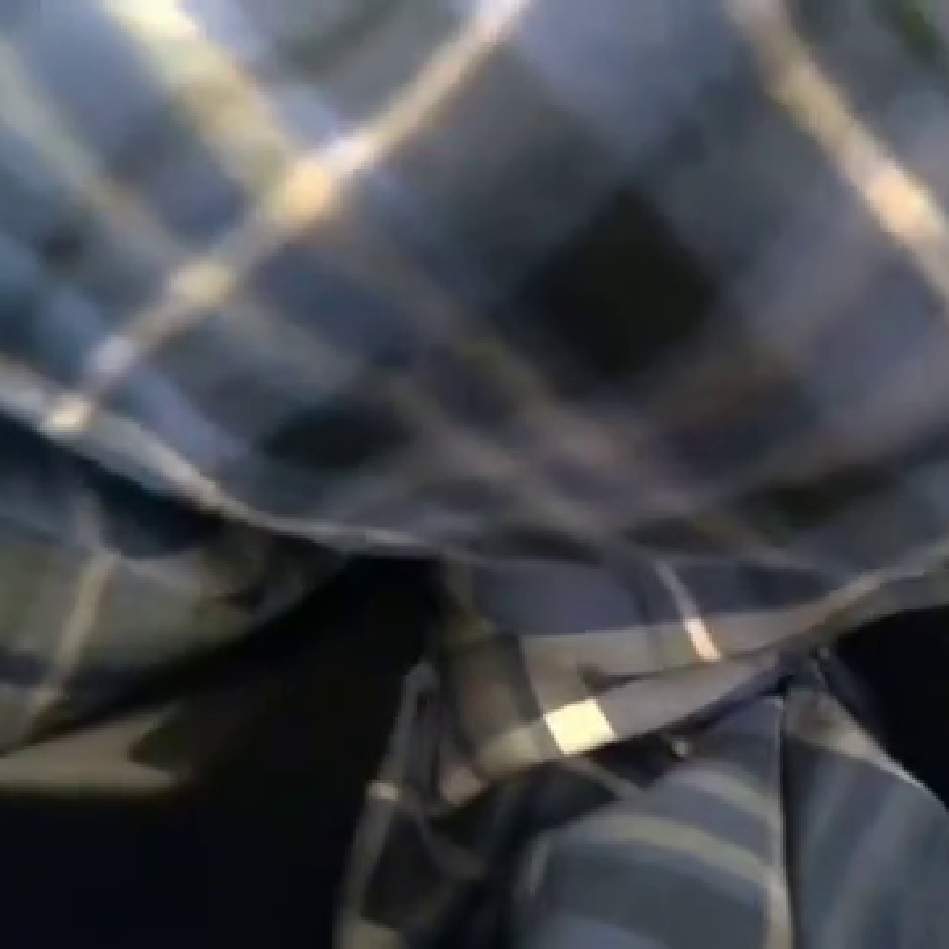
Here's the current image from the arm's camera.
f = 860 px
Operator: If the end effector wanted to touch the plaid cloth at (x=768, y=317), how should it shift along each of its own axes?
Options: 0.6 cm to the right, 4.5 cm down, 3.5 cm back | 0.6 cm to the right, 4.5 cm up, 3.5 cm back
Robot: 0.6 cm to the right, 4.5 cm up, 3.5 cm back
